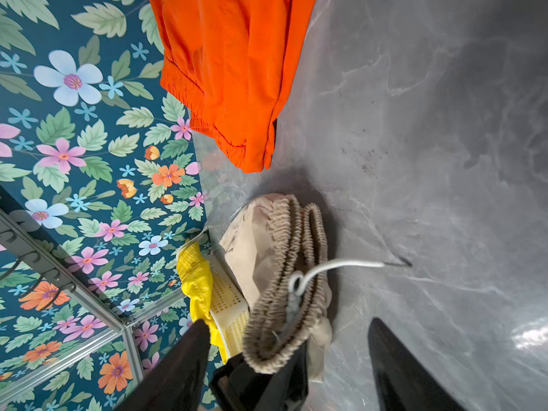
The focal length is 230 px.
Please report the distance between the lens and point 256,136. About 25.1 centimeters.
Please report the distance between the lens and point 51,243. About 59.2 centimeters.
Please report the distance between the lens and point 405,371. About 6.6 centimeters.
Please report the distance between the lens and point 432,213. About 14.5 centimeters.
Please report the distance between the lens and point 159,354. About 92.8 centimeters.
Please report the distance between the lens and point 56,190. About 52.3 centimeters.
